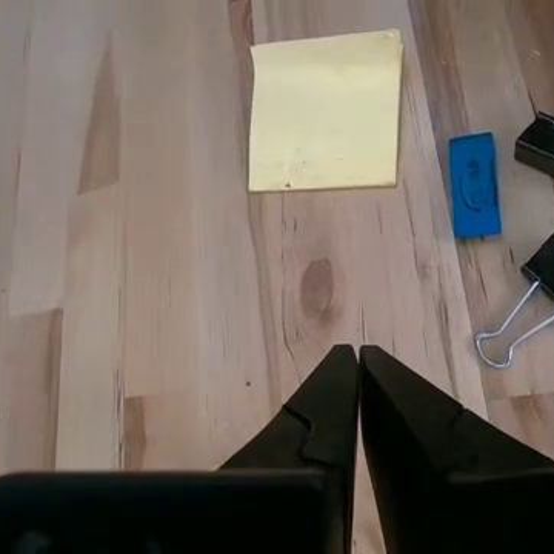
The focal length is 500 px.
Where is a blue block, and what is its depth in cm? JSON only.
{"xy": [476, 183], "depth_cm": 21.4}
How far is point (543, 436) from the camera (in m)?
0.188
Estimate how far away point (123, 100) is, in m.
0.309
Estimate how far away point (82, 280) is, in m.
0.285
